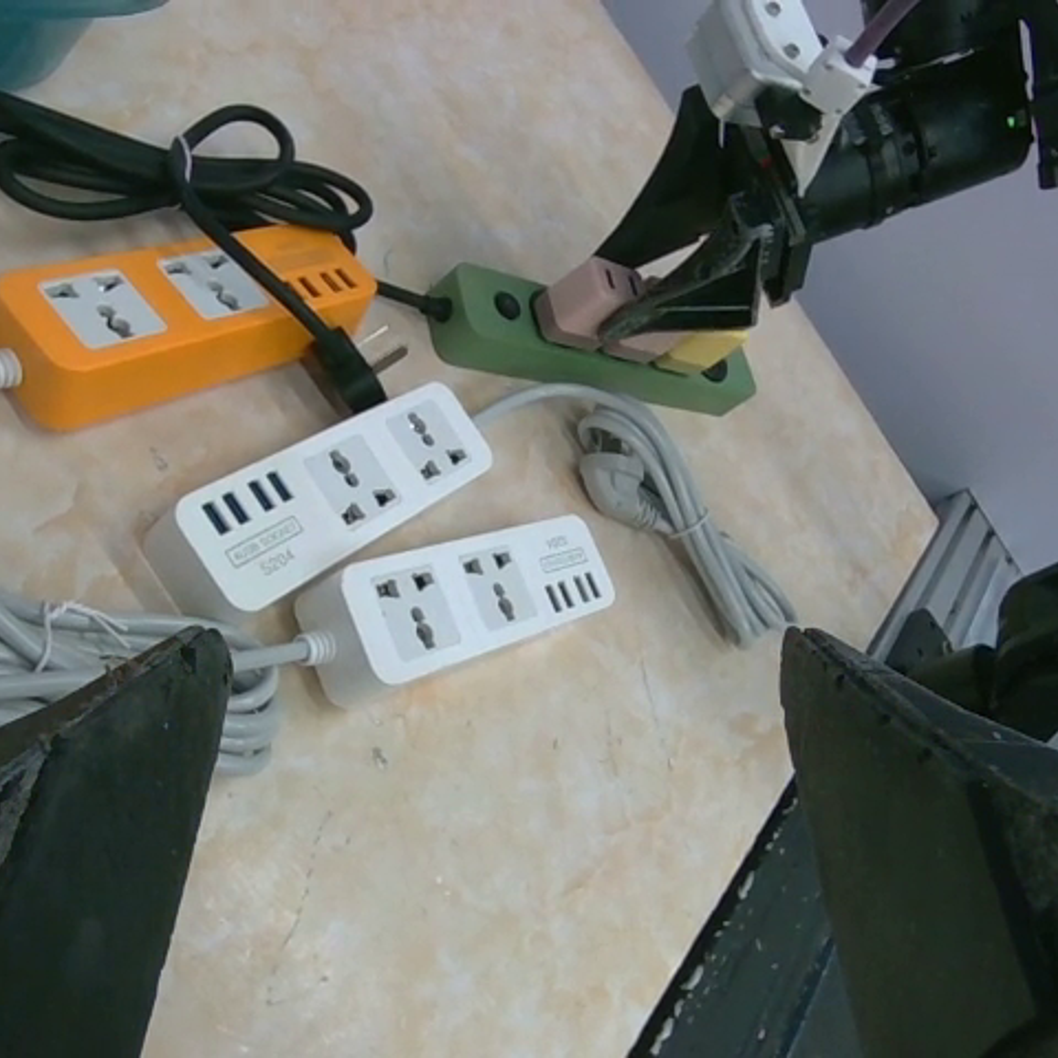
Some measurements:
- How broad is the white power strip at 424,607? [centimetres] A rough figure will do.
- 5 cm.
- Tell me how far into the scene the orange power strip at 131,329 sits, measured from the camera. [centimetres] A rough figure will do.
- 34 cm.
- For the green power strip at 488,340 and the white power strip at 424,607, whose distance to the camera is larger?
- The green power strip.
